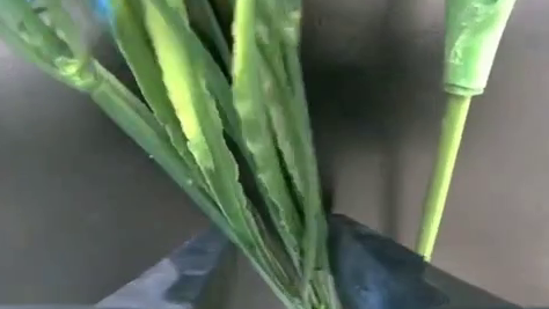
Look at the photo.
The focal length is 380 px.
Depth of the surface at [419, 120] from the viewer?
0.103 m.
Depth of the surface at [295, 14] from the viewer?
0.084 m.
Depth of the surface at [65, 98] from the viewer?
0.096 m.
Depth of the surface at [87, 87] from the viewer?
0.087 m.
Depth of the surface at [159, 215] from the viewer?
0.115 m.
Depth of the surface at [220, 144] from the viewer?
0.087 m.
